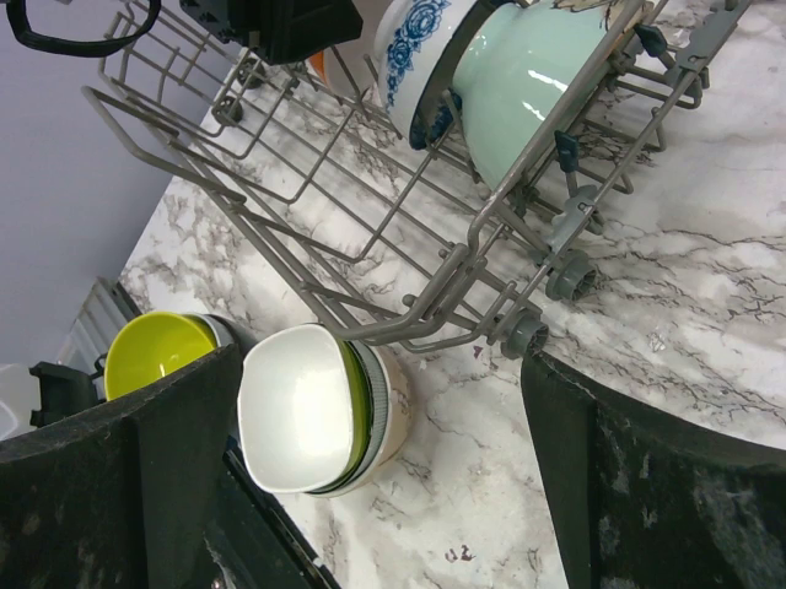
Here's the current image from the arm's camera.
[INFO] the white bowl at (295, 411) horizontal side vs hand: Left.
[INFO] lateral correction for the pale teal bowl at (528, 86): 6.9 centimetres right.
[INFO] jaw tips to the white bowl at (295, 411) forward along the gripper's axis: 8.3 centimetres.
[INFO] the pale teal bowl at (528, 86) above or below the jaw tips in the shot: Above.
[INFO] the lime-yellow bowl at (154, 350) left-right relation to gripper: Left.
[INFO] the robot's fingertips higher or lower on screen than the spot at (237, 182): Lower.
